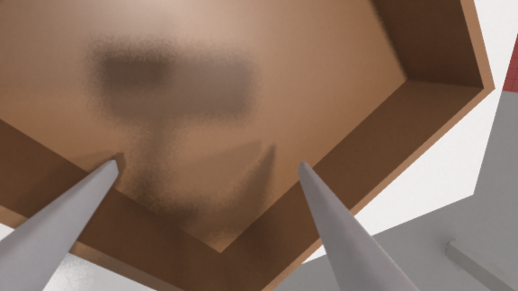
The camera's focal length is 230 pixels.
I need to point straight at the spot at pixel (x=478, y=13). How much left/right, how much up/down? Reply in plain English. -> The gripper is lined up with the spot at pixel (x=478, y=13) once it moves 152 mm right and 57 mm up.
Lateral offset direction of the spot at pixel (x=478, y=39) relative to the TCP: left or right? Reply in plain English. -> Compared with the jaws, the spot at pixel (x=478, y=39) is off to the right.
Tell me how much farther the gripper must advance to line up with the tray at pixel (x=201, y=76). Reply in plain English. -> The approach depth from the fingertips to the tray is about 24 mm.
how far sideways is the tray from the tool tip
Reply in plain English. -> Relative to the jaws, the side-to-side position of the tray is 4 mm left.
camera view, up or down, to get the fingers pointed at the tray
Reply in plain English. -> For pointing at the tray, the required shift in the wrist image is up.
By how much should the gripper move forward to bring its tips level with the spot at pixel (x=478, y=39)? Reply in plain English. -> To be level with the spot at pixel (x=478, y=39), the gripper must still advance 19 mm.
